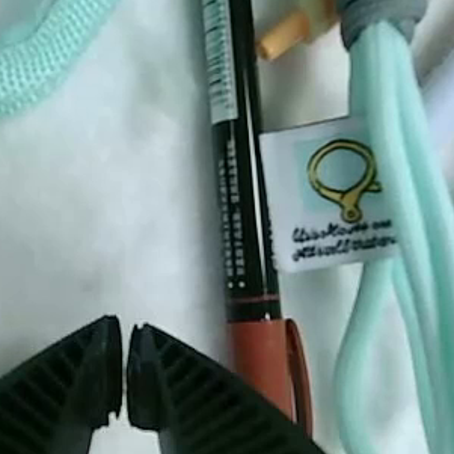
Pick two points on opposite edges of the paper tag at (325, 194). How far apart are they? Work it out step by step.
Actual size ≈ 3.1 cm
Opposite edges: (313, 125), (338, 263)
Size in pixels = sqrt((338 - 313)^2 + (263 - 125)^2) = 140 px
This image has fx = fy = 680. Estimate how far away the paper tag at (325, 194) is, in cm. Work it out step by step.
Distance = focal length * actual size / size in pixels = 680 * 3.1 / 140 = 15.1 cm
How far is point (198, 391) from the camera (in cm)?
11.2
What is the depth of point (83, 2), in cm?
15.2
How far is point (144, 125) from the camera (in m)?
0.168
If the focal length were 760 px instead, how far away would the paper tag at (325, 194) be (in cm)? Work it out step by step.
Distance = focal length * actual size / size in pixels = 760 * 3.1 / 140 = 16.8 cm
